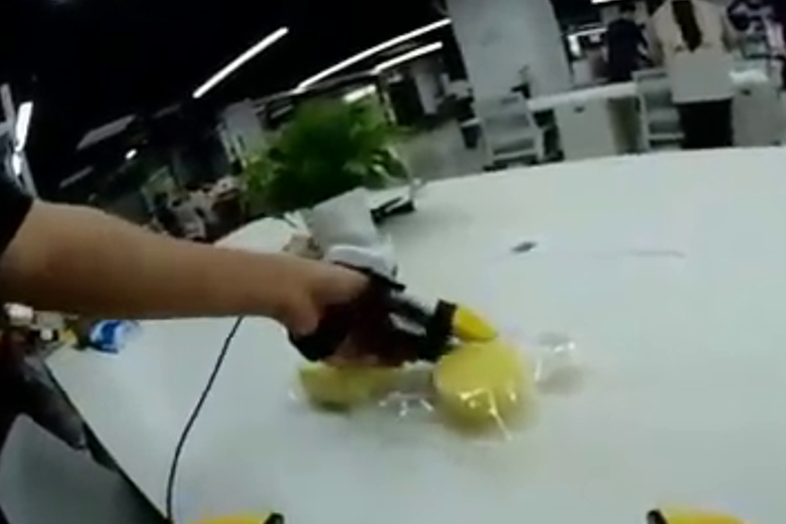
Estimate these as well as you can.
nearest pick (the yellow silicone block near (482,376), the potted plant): yellow silicone block
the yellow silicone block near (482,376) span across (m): 0.081
